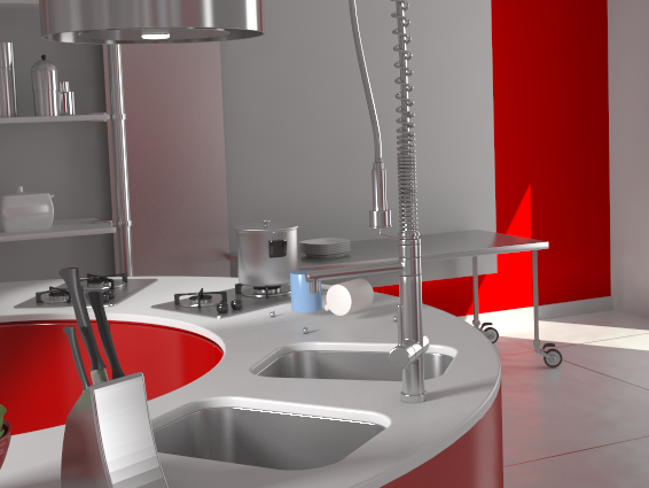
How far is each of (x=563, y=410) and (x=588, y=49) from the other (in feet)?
9.44

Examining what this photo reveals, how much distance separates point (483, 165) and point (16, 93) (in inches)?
108

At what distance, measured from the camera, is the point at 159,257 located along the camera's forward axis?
527cm

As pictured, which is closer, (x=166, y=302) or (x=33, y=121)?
(x=166, y=302)

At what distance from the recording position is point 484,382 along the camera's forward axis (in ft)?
6.49

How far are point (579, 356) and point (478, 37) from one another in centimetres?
194

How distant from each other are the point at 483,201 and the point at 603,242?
1227 millimetres

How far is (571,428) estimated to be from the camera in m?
4.43

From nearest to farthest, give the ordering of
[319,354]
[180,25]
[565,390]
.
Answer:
[319,354] < [180,25] < [565,390]

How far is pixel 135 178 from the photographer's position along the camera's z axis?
17.0 feet

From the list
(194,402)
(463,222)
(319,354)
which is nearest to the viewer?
(194,402)

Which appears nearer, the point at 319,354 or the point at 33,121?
the point at 319,354

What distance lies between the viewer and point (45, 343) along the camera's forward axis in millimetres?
2905

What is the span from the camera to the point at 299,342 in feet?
7.86

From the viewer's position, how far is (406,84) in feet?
5.90

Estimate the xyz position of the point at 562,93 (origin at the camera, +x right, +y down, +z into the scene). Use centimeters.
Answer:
(156, -98, 657)

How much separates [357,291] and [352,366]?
0.26m

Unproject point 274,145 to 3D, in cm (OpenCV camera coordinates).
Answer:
(-27, -54, 551)

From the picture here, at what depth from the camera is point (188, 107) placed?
524 centimetres

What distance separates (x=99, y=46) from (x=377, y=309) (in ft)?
9.58

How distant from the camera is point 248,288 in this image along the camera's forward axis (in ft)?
10.1

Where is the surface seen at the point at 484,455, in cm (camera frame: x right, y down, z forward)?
(29, 38, 185)

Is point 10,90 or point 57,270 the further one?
point 57,270
